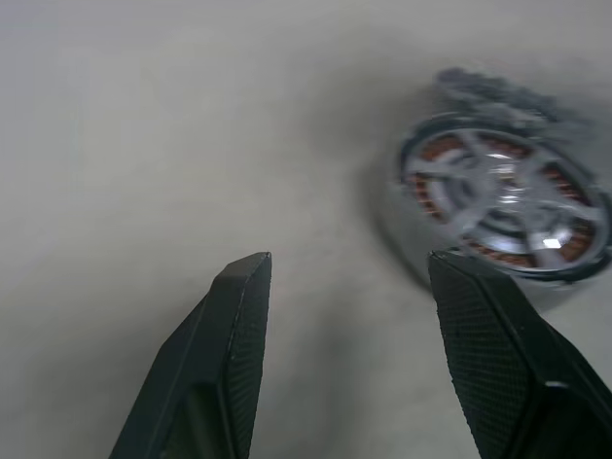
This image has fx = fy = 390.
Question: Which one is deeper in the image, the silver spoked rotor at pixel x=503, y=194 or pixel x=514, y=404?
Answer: silver spoked rotor at pixel x=503, y=194

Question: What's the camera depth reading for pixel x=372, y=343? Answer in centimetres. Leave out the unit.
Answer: 12.5

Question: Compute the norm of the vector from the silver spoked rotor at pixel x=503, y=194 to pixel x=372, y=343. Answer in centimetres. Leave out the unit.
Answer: 7.8

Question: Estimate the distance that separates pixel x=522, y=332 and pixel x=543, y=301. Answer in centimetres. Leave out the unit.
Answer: 8.3

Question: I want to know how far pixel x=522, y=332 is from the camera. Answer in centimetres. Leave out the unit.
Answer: 6.4

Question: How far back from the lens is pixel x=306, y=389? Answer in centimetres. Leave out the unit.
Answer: 11.1

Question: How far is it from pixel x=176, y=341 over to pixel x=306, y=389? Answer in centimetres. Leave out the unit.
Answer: 5.8

